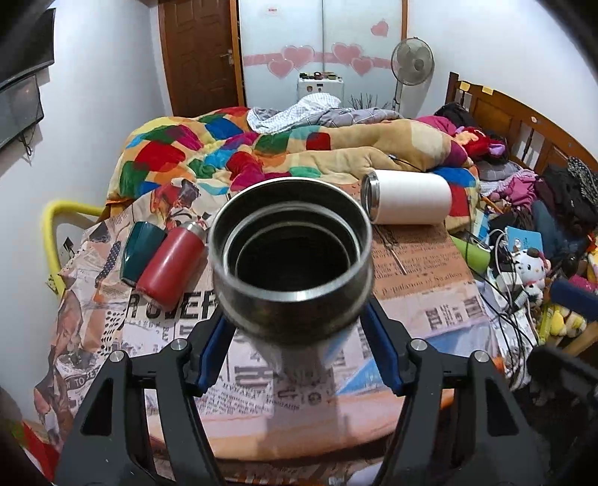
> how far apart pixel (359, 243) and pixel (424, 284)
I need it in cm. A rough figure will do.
26 cm
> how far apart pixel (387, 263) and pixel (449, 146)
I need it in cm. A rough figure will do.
59 cm
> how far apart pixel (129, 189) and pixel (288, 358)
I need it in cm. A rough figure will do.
76 cm
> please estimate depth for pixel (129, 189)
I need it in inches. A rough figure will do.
23 in
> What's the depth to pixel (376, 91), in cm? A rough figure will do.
177 cm
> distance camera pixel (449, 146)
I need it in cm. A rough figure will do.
60 cm
